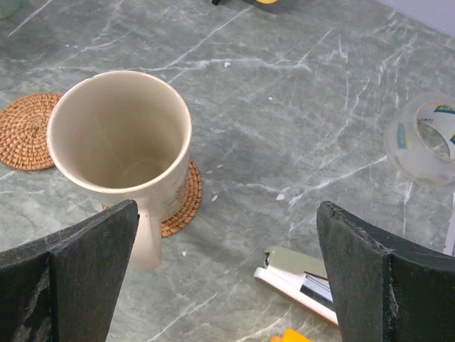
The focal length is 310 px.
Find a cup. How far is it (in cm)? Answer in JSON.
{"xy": [119, 130], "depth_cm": 26.7}
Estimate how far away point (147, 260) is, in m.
0.20
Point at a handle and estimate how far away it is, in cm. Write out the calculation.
Position in the image: (146, 256)
Edge pixels: (146, 201), (146, 270)
Size in pixels = 270 - 201 = 69 px
Real size ≈ 4.7 cm
Distance = focal length × real size / size in pixels = 310 × 4.7 / 69 = 21.1 cm
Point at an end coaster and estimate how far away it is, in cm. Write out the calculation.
Position in the image: (175, 224)
Edge pixels: (171, 235), (199, 173)
Size in pixels = √((199 - 171)² + (235 - 173)²) = 68 px
Real size ≈ 7.4 cm
Distance = focal length × real size / size in pixels = 310 × 7.4 / 68 = 33.7 cm
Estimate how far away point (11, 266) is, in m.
0.07
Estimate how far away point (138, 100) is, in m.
0.24
